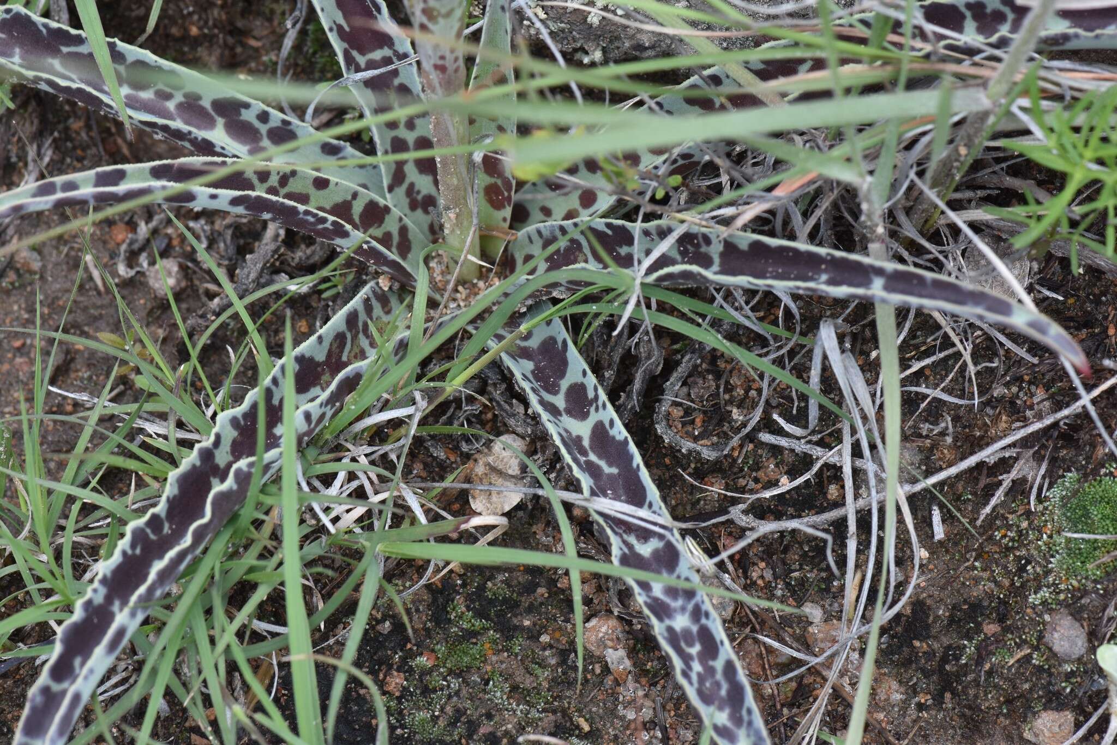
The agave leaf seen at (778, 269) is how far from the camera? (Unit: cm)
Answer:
around 30.4 centimeters
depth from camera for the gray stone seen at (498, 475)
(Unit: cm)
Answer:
around 38.9 centimeters
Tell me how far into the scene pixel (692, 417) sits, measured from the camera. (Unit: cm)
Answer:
around 38.8 centimeters
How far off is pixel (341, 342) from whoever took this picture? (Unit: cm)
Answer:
around 36.1 centimeters
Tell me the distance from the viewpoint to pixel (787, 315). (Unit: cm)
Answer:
around 38.3 centimeters
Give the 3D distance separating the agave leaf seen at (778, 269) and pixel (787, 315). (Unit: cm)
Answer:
around 8.2 centimeters
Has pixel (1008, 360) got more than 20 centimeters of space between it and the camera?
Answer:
yes
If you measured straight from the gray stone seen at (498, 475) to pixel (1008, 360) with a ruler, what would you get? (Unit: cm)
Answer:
around 17.0 centimeters
